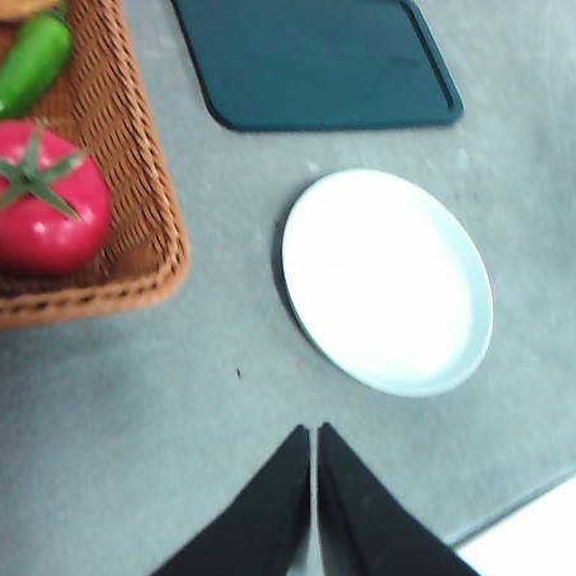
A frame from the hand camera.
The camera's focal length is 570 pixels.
Input: Moving the plate at pixel (387, 282) horizontally to reach the long green pepper at pixel (40, 53): right or left?
Output: left
Input: in the frame, does the plate at pixel (387, 282) sit left or right of the tomato at pixel (25, 201)?
Output: right
Input: In camera-relative terms, what left/right, up/down and forward/back movement carries the plate at pixel (387, 282) to the position of the basket at pixel (96, 106)? Give it in meters.
Output: 0.195 left, 0.108 up and 0.091 back
Input: The tomato at pixel (25, 201) stays put; to reach it, must the plate at pixel (387, 282) move farther from the camera or closer to it?
Output: closer
Input: As the frame is displayed, does the basket at pixel (96, 106) sit down or up from the tomato at pixel (25, 201)?
Output: up
